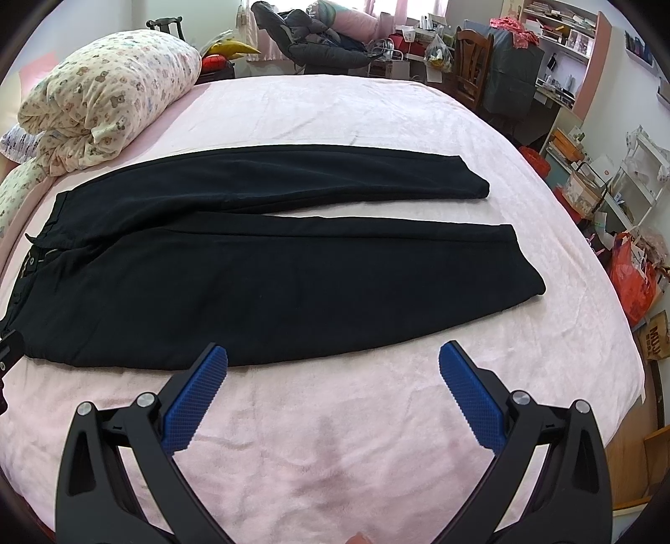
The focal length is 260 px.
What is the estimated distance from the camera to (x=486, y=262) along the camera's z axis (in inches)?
11.98

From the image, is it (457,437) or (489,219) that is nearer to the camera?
(457,437)

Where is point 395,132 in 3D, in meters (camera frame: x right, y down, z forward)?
(0.162, -0.365, 0.576)

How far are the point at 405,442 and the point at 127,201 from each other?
0.466 m

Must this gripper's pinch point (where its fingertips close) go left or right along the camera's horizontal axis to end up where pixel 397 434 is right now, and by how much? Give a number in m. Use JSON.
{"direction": "right", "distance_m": 0.056}

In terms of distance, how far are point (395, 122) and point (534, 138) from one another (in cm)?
224.3

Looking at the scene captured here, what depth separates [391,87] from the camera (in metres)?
0.838

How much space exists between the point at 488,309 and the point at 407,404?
15.2cm

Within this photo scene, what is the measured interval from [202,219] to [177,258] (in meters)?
0.065

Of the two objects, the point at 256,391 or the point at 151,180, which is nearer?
the point at 256,391

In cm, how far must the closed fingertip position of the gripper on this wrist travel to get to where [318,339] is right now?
10.7

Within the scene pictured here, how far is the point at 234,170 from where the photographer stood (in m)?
0.354

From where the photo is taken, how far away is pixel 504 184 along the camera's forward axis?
0.492m

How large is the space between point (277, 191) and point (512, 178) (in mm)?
582

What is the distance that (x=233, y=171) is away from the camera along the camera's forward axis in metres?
0.354

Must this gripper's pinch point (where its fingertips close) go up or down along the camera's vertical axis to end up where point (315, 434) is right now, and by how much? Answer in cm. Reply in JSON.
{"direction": "down", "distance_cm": 10.1}

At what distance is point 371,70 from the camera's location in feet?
4.893

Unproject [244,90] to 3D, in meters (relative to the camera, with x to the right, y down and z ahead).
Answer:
(-0.320, -0.664, 0.717)

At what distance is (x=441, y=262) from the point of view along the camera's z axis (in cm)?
29.4

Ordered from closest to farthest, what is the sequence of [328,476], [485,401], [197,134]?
[485,401]
[328,476]
[197,134]

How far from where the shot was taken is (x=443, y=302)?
26.6 centimetres

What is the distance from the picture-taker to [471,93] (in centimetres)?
127.5

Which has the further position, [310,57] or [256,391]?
[310,57]

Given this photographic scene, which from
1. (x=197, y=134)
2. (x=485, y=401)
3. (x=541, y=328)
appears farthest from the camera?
(x=197, y=134)

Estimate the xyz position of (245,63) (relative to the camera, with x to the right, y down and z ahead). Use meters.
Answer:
(-0.738, -1.783, 1.536)

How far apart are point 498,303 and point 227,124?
696 mm

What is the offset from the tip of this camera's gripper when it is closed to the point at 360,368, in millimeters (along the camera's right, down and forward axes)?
(24, 52, 99)
